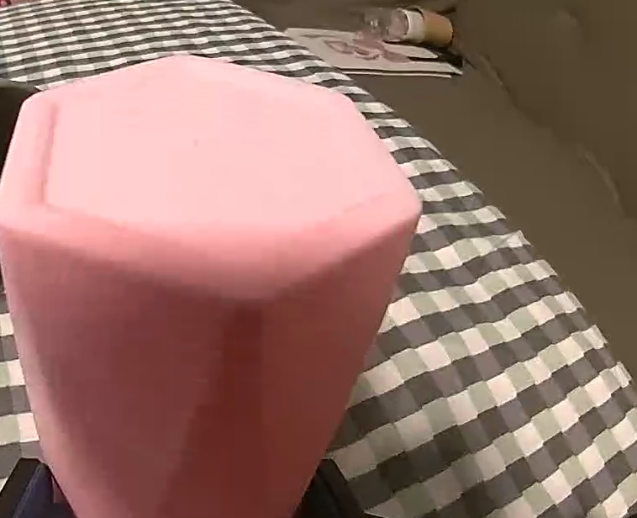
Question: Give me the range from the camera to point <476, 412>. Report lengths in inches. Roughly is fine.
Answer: 6 inches

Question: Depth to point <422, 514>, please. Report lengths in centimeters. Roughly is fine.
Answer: 13 centimeters

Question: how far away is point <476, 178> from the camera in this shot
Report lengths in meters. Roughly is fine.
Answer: 0.69 meters

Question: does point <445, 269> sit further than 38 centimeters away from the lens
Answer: no

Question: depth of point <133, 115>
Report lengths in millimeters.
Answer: 65 millimeters

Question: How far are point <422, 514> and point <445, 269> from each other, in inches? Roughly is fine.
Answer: 4 inches

